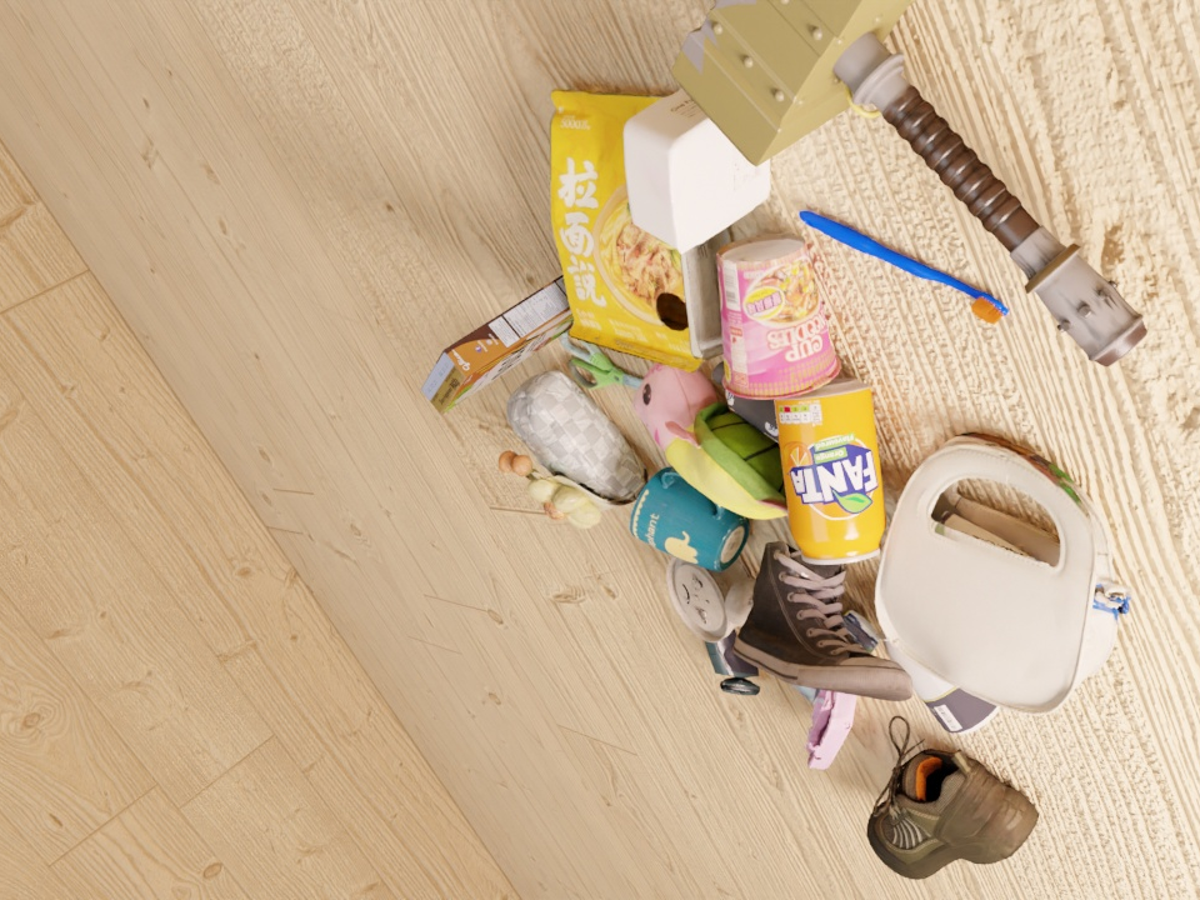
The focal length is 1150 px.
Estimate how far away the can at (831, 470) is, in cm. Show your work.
Endpoints: (820, 387), (842, 564)
Real size ~ 14.6 cm
Size in the image = sqrt((842 - 820)**2 + (564 - 387)**2) = 178 px
Depth = focal length * real size / size in the image = 1150 * 14.6 / 178 = 94.3 cm
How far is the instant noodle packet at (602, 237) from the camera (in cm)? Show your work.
Endpoints: (643, 96), (643, 359)
Real size ~ 22.4 cm
Size in the image = 359 - 96 = 263 px
Depth = focal length * real size / size in the image = 1150 * 22.4 / 263 = 97.9 cm
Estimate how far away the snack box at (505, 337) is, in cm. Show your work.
Endpoints: (423, 395), (568, 301)
Real size ~ 16.6 cm
Size in the image = sqrt((568 - 423)**2 + (395 - 301)**2) = 173 px
Depth = focal length * real size / size in the image = 1150 * 16.6 / 173 = 110.3 cm
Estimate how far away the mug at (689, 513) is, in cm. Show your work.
Endpoints: (639, 492), (736, 560)
Real size ~ 12.1 cm
Size in the image = sqrt((736 - 639)**2 + (560 - 492)**2) = 118 px
Depth = focal length * real size / size in the image = 1150 * 12.1 / 118 = 117.9 cm
